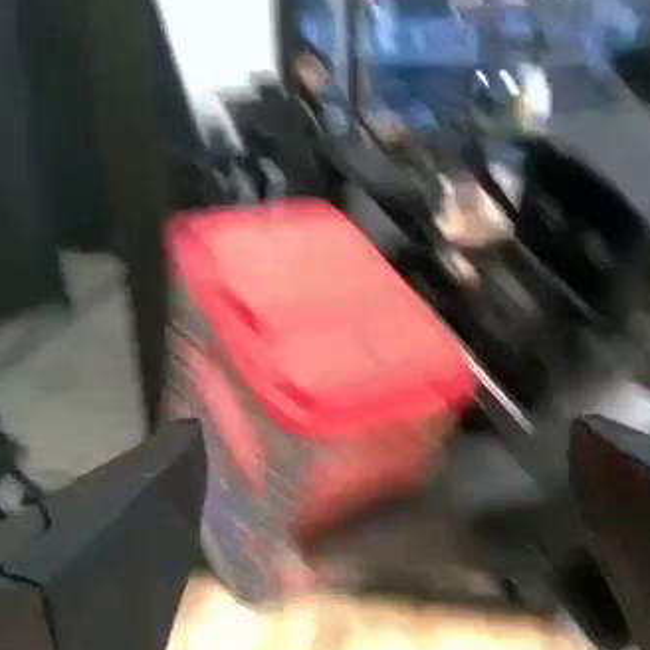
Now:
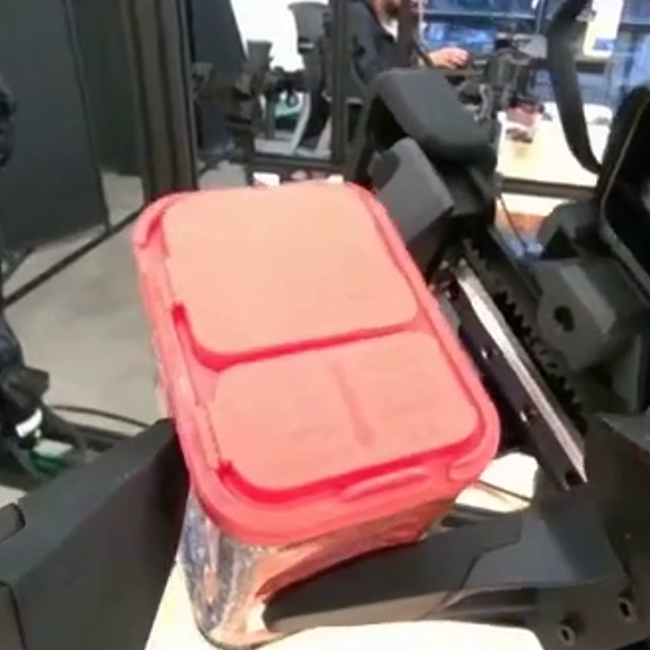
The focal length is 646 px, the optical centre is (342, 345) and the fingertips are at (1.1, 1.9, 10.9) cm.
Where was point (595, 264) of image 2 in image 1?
[516, 269]
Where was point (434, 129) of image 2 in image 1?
[381, 183]
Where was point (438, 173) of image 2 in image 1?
[387, 222]
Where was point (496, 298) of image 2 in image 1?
[443, 311]
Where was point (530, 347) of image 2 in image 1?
[474, 345]
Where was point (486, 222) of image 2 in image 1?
[430, 254]
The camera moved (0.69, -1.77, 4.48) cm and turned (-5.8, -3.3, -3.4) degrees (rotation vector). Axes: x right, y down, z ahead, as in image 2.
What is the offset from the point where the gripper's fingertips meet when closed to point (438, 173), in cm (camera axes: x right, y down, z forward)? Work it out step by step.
In image 1: (387, 222)
Lens distortion: small
With the camera's turn undone = (387, 222) rotated by (5.8, 3.3, 3.4) degrees = (436, 156)
Disparity in y = 156 - 173 = -17 px
Pixels from centre = 156 - 345 = -189 px
Depth = (focal length * move down - pixels from centre * move ahead) / disparity = (646 * (-1.77) - (-189) * 4.48) / (-17) = (-1143.42 - (-846.72)) / (-17) = -296.7 / (-17) = 17.5 cm
Right of the camera = (x - centre x) * depth / focal length = (438 - 342) * 17.5 / 646 = 2.6 cm
Down from the camera = (y - centre y) * depth / focal length = (173 - 345) * 17.5 / 646 = -4.7 cm
Offset = (right, down, depth) - fingertips = (2.6, -4.7, 17.5) - (1.1, 1.9, 10.9) = (1.5, -6.6, 6.6) cm
Between the fingers? no
